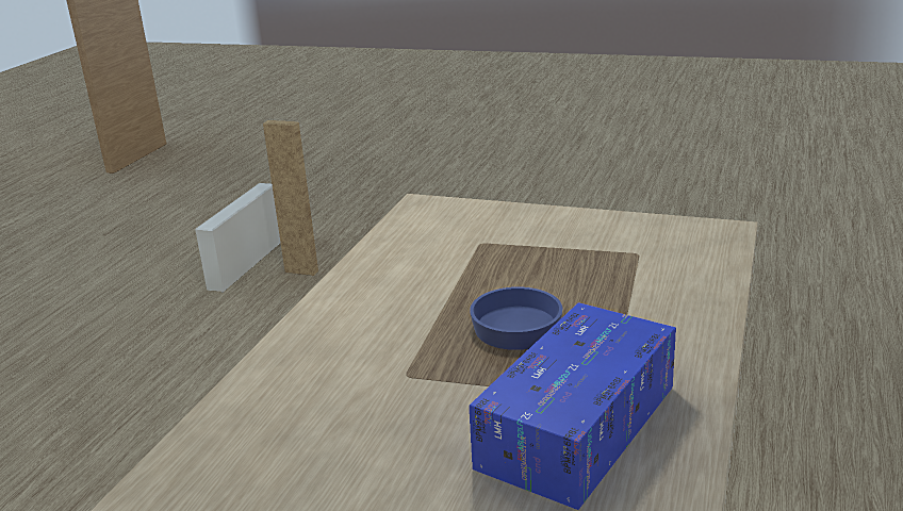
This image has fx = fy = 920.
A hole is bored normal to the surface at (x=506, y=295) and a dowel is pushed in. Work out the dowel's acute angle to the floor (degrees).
11 deg.
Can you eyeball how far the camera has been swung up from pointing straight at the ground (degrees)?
64 deg.
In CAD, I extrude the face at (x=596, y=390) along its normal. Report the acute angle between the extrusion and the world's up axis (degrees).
0 deg.
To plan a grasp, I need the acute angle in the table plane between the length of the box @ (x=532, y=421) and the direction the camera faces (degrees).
35 deg.
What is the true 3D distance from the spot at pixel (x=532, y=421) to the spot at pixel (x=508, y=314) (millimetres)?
351 mm.
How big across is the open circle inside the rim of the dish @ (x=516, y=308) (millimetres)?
110 mm.
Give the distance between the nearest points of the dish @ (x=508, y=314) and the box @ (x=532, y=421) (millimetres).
50 mm.
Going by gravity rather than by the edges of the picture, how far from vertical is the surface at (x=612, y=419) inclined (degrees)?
0 deg.
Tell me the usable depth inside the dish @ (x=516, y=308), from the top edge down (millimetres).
25 mm.
